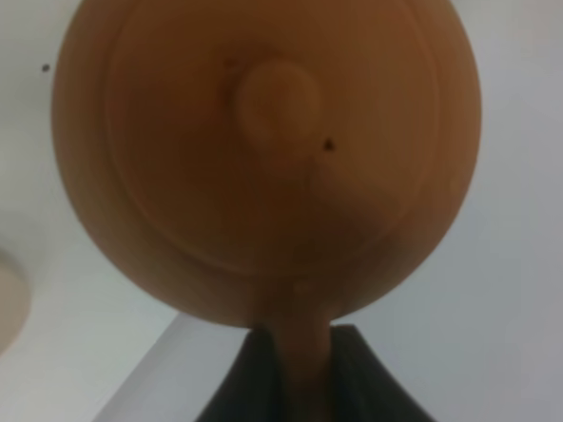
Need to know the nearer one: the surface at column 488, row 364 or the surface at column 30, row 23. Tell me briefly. It's the surface at column 30, row 23.
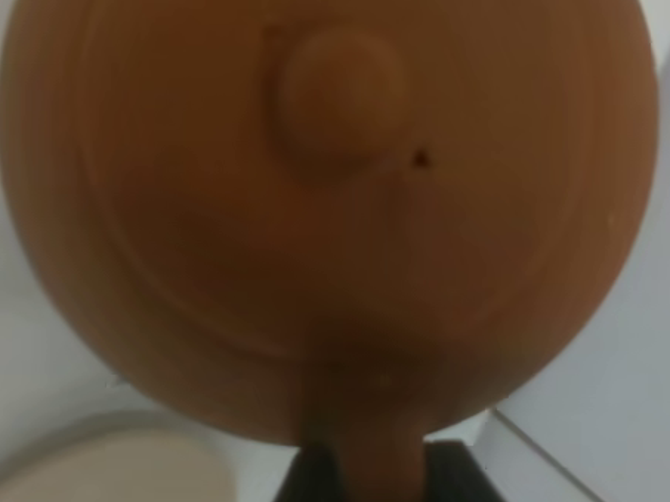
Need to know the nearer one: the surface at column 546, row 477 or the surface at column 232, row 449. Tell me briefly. It's the surface at column 232, row 449.
